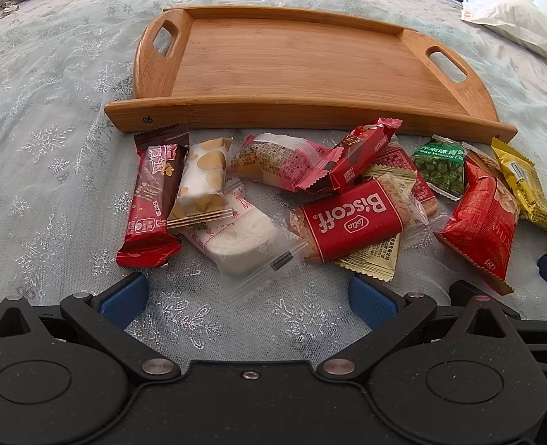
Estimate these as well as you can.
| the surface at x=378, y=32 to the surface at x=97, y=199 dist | 426 millimetres. |
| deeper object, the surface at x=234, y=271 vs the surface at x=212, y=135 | The surface at x=212, y=135. |
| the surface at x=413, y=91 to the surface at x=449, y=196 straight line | 147 millimetres. |
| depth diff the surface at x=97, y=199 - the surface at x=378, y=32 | -207 millimetres. |
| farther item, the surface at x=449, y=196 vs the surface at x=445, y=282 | The surface at x=449, y=196. |
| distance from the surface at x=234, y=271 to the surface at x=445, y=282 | 119 millimetres. |
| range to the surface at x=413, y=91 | 274 millimetres. |
